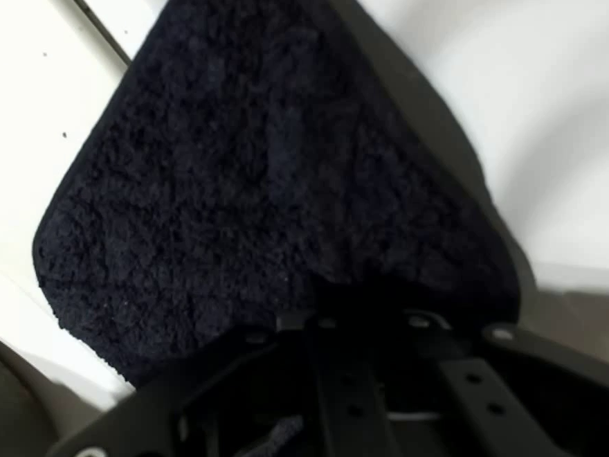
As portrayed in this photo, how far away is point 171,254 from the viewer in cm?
16.5

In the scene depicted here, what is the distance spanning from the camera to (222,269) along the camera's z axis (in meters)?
0.165

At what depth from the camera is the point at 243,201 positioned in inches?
6.13

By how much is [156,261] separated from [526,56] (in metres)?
0.123

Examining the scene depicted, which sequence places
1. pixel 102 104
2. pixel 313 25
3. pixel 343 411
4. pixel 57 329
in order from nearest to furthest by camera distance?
pixel 343 411, pixel 313 25, pixel 102 104, pixel 57 329

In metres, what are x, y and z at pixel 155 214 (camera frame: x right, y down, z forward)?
(-0.048, -0.005, 0.161)

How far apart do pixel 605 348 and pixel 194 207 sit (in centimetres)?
13.9

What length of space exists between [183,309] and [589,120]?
0.434 ft

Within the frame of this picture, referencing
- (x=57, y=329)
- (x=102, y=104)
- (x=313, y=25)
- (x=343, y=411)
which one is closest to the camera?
(x=343, y=411)

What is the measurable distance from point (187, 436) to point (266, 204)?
7.8 centimetres

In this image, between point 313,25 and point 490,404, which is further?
point 313,25

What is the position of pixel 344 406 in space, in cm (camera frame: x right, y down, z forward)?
(0.7, 3.2, 9.1)

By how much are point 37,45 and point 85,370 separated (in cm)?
16.1

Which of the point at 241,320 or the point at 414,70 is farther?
the point at 241,320

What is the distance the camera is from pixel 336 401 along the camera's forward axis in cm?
9.2

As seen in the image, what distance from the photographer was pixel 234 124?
0.148 metres

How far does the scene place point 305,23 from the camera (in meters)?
0.138

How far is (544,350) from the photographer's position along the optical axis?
4.67 inches

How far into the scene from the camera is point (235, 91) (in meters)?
0.145

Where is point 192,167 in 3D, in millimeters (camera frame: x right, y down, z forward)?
(-35, -19, 154)

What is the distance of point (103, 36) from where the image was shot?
0.159m

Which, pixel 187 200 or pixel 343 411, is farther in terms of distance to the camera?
pixel 187 200

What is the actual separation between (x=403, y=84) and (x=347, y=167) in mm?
27
